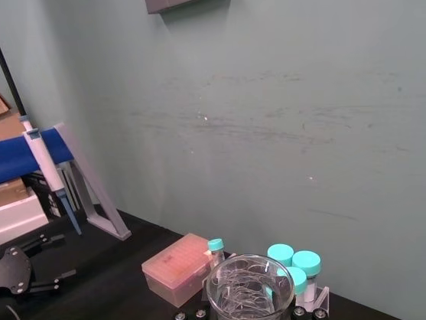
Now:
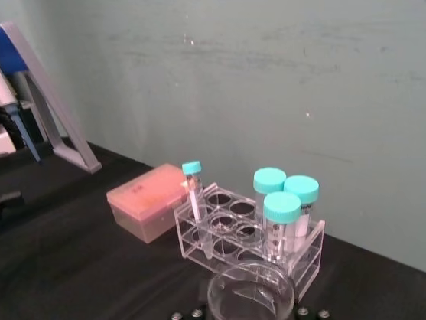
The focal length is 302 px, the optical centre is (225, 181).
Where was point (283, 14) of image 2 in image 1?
[283, 98]
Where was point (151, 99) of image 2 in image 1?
[169, 164]
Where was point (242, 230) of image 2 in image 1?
hidden
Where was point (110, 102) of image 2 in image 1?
[131, 166]
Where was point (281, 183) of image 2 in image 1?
[290, 258]
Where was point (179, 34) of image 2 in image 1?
[194, 111]
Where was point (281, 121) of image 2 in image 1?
[288, 184]
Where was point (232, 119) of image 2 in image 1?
[244, 182]
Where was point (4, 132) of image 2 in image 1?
[32, 194]
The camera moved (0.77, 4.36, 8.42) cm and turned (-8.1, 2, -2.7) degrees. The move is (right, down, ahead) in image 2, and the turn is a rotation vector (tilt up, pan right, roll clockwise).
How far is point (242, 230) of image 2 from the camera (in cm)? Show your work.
Same point in image 1: hidden, so can't triangulate
Estimated depth ≈ 41.8 cm
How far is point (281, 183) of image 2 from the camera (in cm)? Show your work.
Same point in image 1: (290, 258)
Lens distortion: small
With the camera's turn undone = (290, 258) rotated by (8.1, -2, 2.7) degrees = (275, 216)
Shift in y = 216 - 183 = 33 px
Pixels from centre = 216 - 181 = 35 px
Depth = (focal length * move down - pixels from centre * move ahead) / shift = (302 * 4.36 - 35 * 8.42) / 33 = (1316.72 - 294.7) / 33 = 1022.02 / 33 = 31.0 cm
